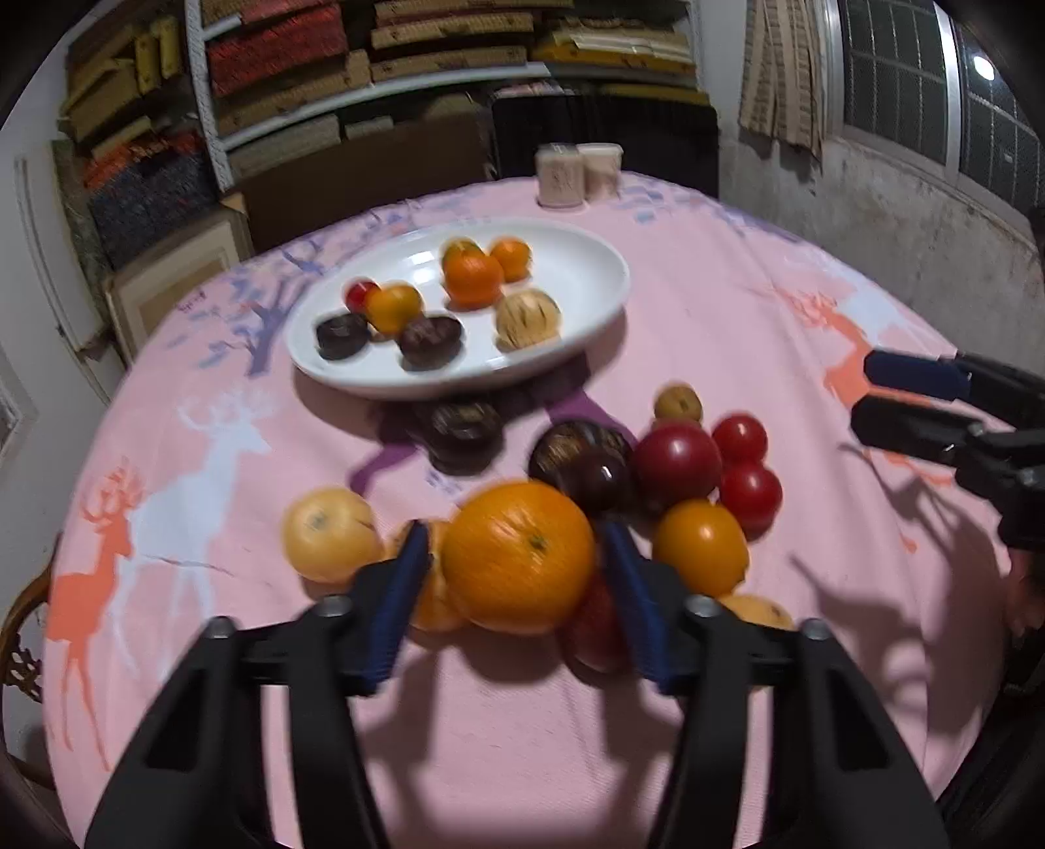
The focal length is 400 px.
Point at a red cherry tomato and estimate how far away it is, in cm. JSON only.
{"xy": [749, 490], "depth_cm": 14.7}
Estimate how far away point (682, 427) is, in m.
0.154
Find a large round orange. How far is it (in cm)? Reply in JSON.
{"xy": [520, 543], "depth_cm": 10.2}
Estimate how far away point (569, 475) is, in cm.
14.2
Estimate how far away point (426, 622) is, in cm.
12.8
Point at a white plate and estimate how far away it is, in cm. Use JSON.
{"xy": [578, 270], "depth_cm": 31.3}
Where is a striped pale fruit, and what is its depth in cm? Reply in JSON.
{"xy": [433, 611], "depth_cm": 12.6}
